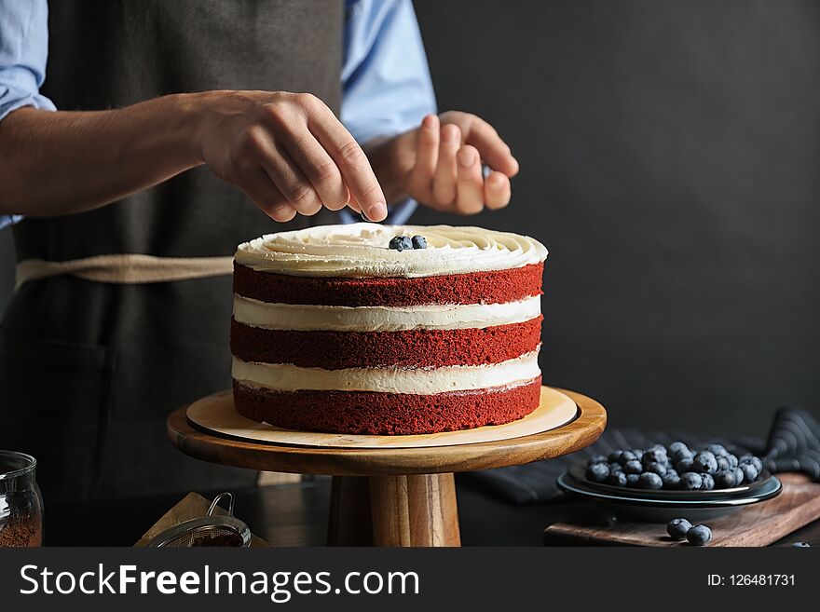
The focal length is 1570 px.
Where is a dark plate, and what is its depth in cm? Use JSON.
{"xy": [669, 506], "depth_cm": 108.0}
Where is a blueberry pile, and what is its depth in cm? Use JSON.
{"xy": [674, 468], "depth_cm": 113.1}
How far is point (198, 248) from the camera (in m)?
1.320
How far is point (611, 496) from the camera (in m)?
1.097
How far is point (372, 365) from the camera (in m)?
1.028
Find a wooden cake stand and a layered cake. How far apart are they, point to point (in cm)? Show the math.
Wooden cake stand: pixel (390, 469), depth ≈ 95.4 cm
Layered cake: pixel (388, 327), depth ≈ 102.4 cm
Difference across the image ≈ 8.5 cm
Depth difference = 102.4 - 95.4 = 7.0 cm
Straight-line distance = sqrt(difference across the image^2 + depth difference^2) = sqrt(8.5^2 + 7.0^2) = 11.0 cm
